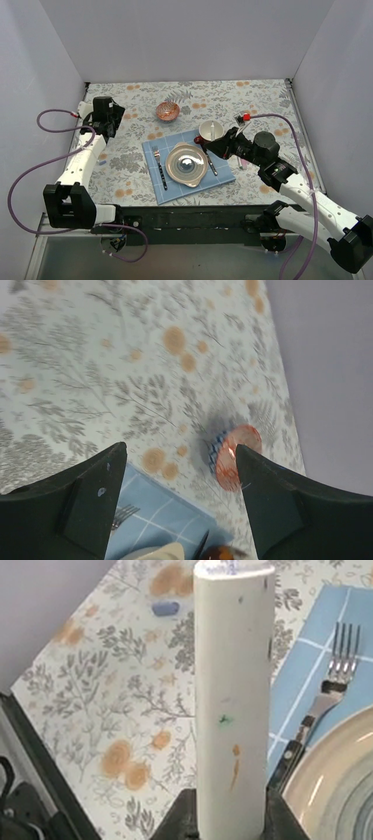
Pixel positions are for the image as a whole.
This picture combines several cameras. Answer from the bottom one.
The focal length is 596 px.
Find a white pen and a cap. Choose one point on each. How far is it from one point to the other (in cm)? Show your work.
White pen: at (234, 690), depth ~ 9.7 cm
Cap: at (166, 607), depth ~ 63.4 cm
Gap across the image ~ 14.3 cm
Depth gap = 63.4 - 9.7 = 53.7 cm
Distance = sqrt(gap across the image**2 + depth gap**2) = sqrt(14.3**2 + 53.7**2) = 55.6 cm
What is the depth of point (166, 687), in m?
0.575
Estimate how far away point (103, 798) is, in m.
0.552
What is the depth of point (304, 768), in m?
0.410
